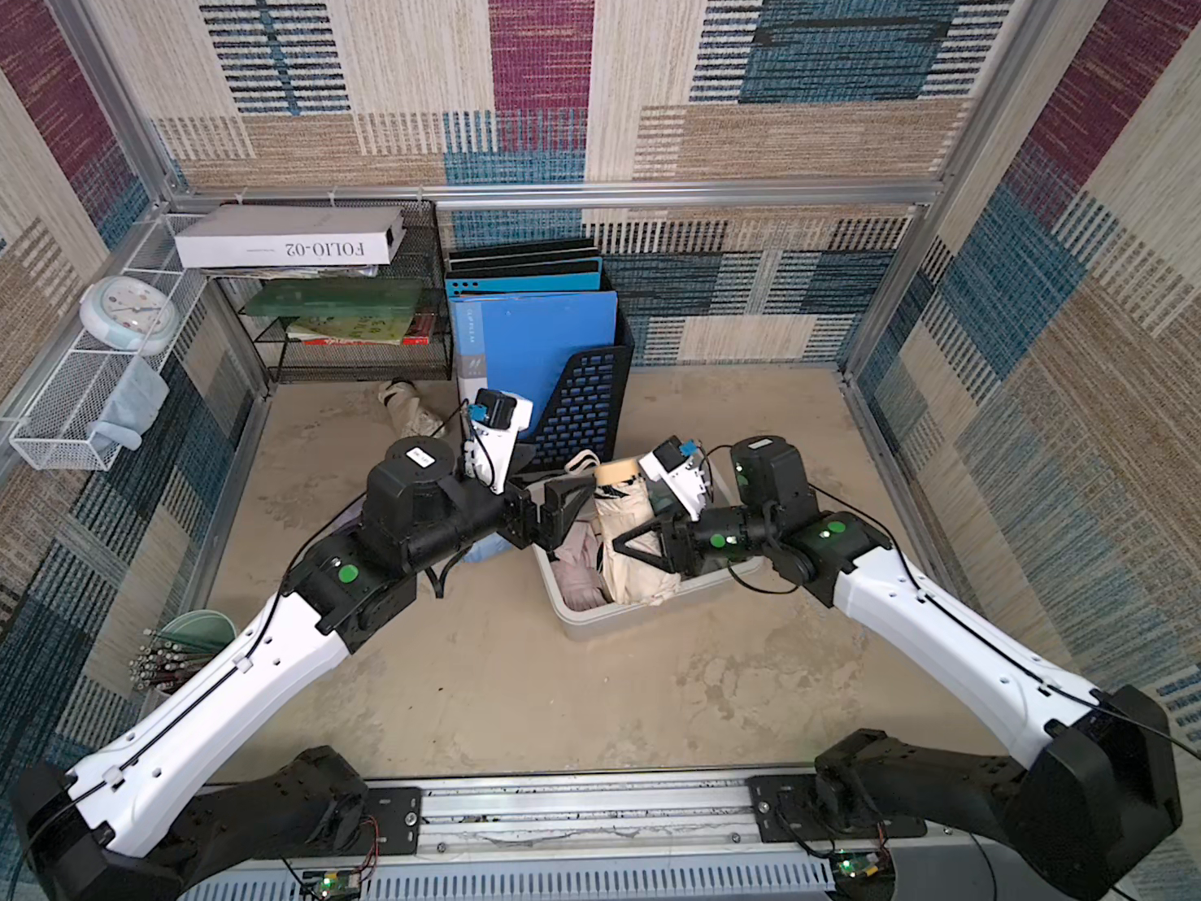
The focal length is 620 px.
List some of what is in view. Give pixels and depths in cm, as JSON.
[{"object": "green pen cup", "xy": [189, 628], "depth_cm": 77.6}, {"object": "white round clock", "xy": [135, 316], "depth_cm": 76.6}, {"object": "black wire shelf rack", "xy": [391, 321], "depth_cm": 104.0}, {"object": "teal file folder", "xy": [583, 274], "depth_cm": 96.3}, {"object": "white FOLIO-02 box", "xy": [356, 237], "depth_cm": 80.5}, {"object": "red and green book", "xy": [417, 330], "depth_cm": 103.9}]
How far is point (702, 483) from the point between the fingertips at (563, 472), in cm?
16.1
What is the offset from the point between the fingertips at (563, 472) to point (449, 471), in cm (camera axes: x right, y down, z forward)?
-9.9, -1.2, -17.1
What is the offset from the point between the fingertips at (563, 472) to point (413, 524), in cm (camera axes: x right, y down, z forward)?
-13.0, 3.3, -15.6
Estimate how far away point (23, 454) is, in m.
0.646
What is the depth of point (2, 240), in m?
0.668
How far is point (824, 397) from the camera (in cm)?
121.7
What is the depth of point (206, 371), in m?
1.077
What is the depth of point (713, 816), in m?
0.767
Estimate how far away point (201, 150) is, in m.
0.907
